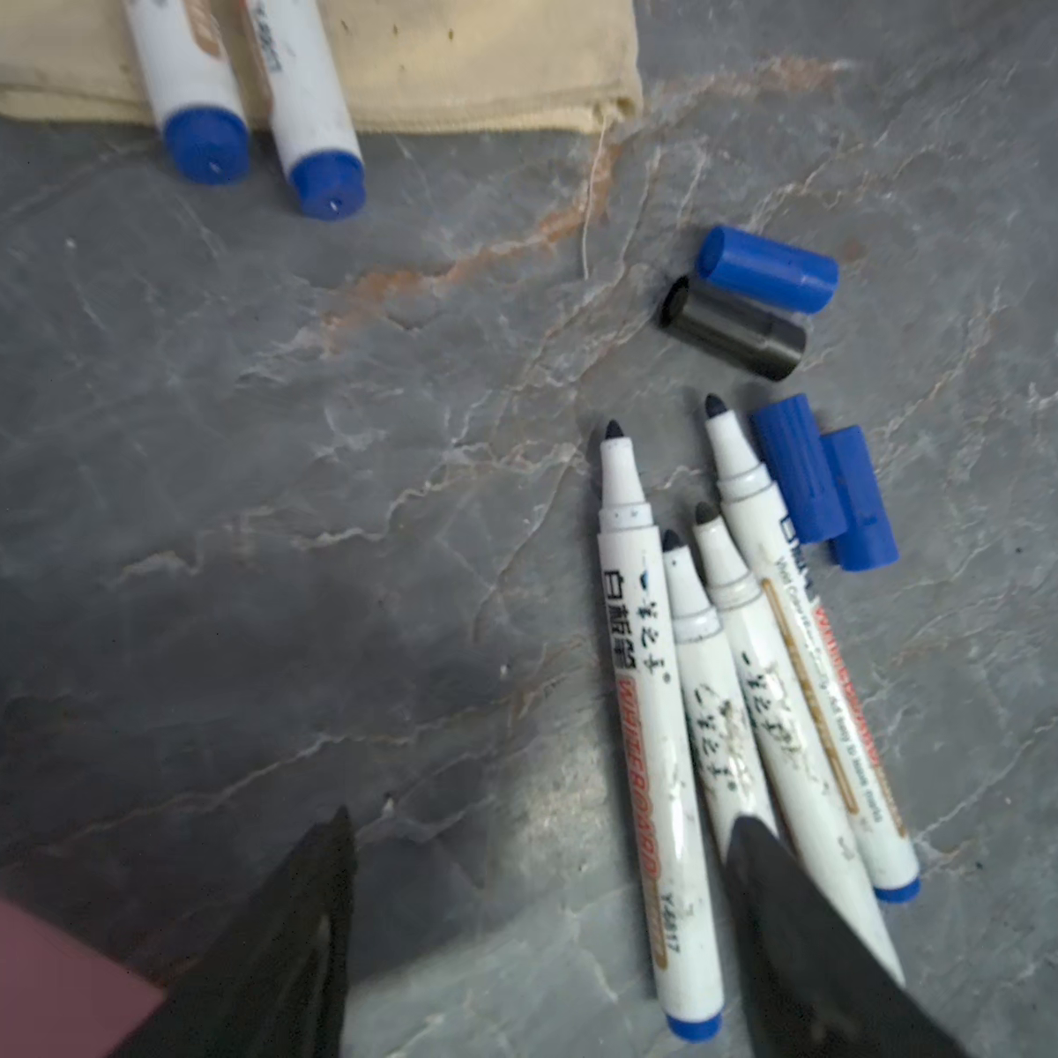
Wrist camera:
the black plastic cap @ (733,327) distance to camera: 14 centimetres
